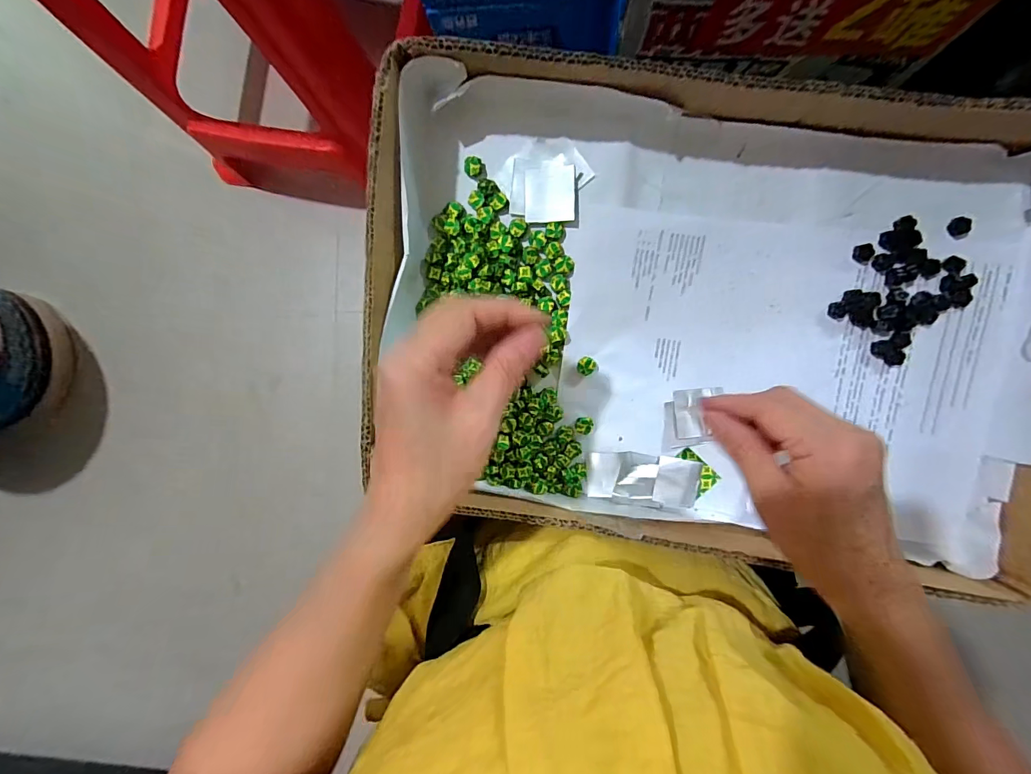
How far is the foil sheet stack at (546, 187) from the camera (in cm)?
29.7
